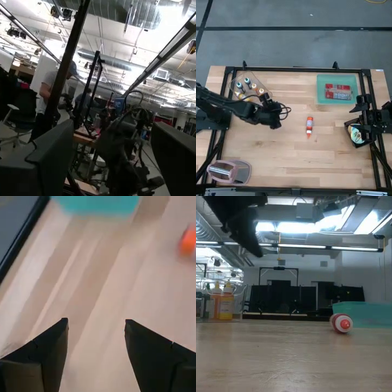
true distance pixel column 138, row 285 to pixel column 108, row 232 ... 13 centimetres
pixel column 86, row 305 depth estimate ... 30 centimetres
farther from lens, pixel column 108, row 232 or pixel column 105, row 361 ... Pixel column 108, row 232
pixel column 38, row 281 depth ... 35 centimetres
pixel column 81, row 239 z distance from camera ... 36 centimetres
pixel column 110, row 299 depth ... 29 centimetres
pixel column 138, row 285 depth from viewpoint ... 29 centimetres
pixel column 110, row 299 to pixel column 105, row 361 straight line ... 10 centimetres
